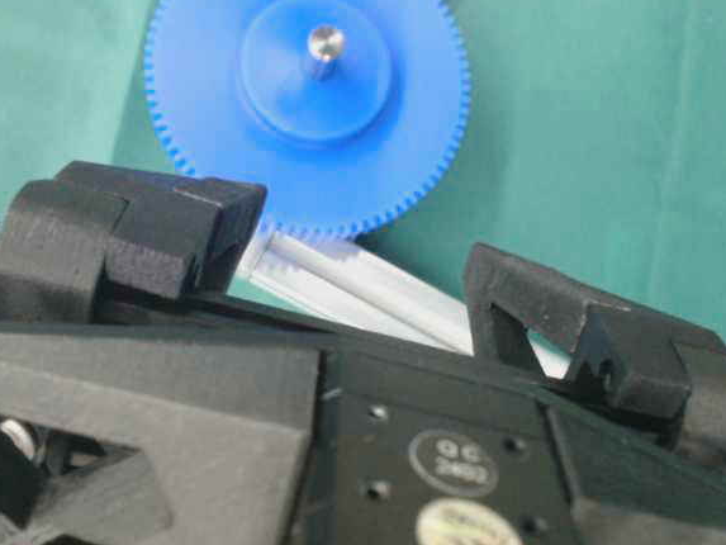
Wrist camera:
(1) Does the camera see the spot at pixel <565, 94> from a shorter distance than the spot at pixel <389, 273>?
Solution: No.
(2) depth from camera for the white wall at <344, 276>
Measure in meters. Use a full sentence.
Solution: I can't see the white wall here.
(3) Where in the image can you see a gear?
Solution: <308, 107>
